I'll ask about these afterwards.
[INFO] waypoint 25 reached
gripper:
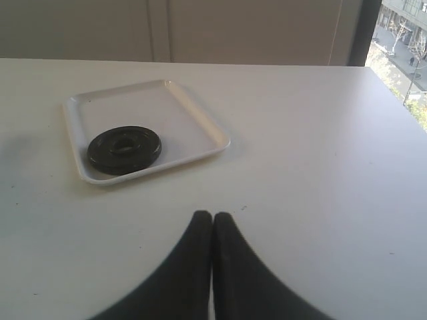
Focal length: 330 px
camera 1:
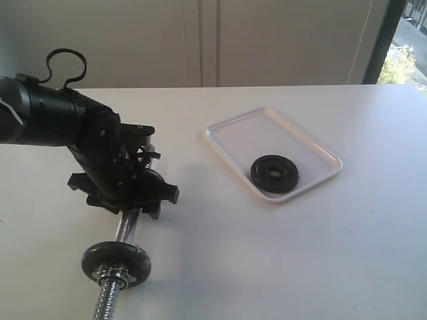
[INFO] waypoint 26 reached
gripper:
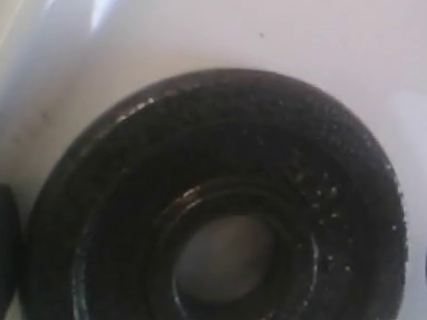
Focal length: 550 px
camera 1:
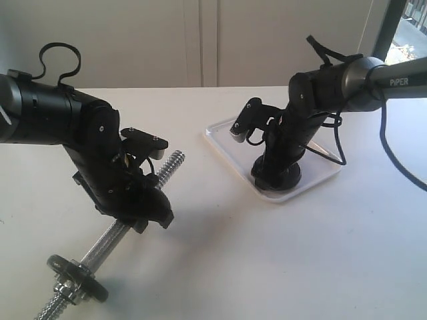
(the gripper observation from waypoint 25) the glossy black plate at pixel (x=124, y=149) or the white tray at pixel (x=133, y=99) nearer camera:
The glossy black plate
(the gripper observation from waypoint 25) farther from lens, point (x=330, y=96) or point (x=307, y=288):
Point (x=330, y=96)
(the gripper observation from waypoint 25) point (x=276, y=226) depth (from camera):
33.3 cm
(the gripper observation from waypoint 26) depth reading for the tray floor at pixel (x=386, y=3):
12.9 cm
